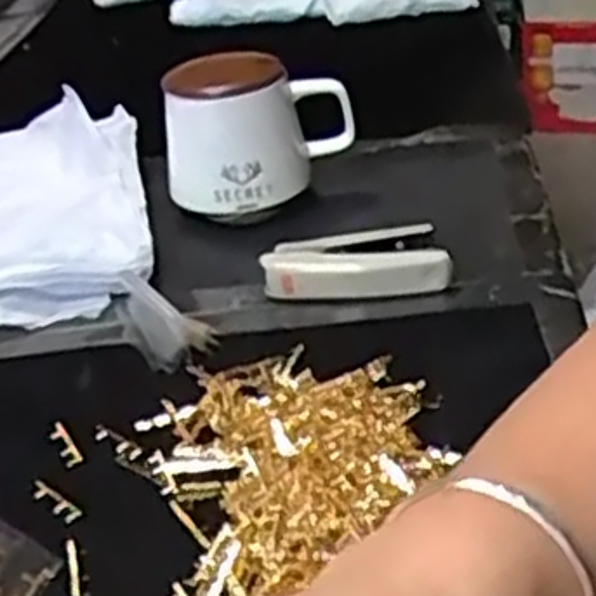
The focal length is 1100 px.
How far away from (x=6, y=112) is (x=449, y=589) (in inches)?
33.05

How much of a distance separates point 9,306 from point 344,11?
555 millimetres

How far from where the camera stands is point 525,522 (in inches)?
10.29

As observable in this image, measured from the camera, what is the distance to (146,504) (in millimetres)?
461

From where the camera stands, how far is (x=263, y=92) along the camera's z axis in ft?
2.123

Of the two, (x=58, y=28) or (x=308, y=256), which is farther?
(x=58, y=28)

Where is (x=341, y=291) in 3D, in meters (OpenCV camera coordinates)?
(0.023, -0.004, 0.587)

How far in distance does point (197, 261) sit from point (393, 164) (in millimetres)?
169

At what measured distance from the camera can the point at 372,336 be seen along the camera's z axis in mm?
555

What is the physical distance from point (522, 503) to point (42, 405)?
321 mm

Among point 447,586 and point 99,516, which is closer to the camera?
point 447,586

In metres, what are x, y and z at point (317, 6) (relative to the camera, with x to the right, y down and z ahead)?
(0.018, -0.281, 1.054)

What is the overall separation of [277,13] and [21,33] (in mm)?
272

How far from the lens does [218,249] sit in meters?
0.662

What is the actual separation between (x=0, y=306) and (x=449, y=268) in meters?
0.240

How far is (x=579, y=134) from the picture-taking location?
2.412 meters

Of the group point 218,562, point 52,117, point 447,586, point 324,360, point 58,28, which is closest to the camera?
point 447,586

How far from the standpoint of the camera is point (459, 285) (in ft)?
1.908

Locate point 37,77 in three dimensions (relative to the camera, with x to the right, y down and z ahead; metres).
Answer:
(-0.241, -0.204, 1.030)

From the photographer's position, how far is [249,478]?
18.06 inches

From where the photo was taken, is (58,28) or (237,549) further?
(58,28)

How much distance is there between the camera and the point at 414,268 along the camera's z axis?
58.2 cm

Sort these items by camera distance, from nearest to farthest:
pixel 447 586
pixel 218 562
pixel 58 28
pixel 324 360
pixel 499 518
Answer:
pixel 447 586
pixel 499 518
pixel 218 562
pixel 324 360
pixel 58 28
